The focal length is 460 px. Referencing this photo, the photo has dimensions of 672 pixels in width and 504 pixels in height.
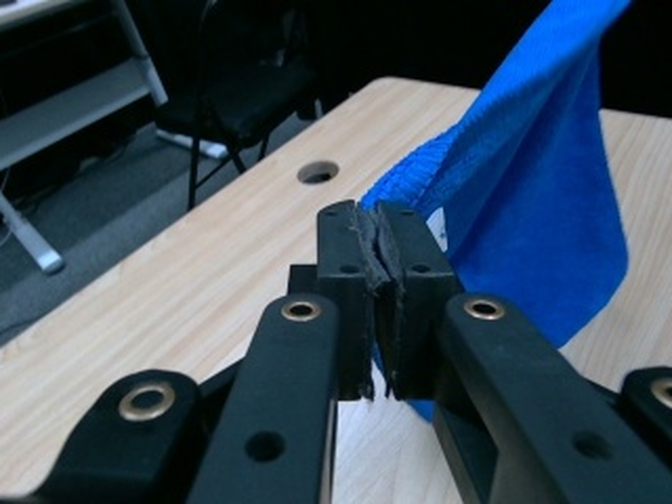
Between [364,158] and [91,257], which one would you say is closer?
[364,158]

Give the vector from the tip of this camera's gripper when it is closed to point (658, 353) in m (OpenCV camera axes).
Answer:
(0.210, 0.072, 0.194)

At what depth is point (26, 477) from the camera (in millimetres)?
310

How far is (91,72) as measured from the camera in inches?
78.13

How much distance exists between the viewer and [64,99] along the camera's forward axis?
191.6cm

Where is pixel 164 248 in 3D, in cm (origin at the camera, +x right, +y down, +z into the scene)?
(-17.9, -0.3, 47.5)

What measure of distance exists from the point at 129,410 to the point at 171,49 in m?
2.369

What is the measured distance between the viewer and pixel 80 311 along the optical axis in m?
0.424

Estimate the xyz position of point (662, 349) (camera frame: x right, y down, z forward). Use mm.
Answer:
(219, 65, 304)

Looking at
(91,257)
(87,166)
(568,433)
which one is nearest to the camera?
(568,433)

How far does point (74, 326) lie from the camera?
411 millimetres

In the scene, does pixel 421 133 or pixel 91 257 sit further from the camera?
pixel 91 257

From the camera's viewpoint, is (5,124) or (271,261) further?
(5,124)

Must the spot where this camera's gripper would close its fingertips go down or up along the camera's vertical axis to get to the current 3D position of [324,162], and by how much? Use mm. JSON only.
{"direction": "up", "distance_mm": 103}

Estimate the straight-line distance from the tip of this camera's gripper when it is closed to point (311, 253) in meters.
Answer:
0.325

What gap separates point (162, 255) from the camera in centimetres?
46.8

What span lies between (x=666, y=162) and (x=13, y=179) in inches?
86.08

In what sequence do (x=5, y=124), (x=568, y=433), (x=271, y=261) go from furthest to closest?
(x=5, y=124), (x=271, y=261), (x=568, y=433)

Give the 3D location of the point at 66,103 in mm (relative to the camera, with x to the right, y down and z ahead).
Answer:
(-1132, -621, 1894)

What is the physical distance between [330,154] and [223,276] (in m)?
0.217

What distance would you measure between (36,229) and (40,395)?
1720 mm

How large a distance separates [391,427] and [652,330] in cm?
19.4

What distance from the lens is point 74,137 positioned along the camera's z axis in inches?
79.67

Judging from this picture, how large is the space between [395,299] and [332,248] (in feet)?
0.055

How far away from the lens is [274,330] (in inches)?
2.80

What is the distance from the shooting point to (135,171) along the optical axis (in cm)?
200.9

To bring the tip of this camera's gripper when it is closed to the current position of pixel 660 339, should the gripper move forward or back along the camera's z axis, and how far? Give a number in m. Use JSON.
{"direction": "forward", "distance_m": 0.202}
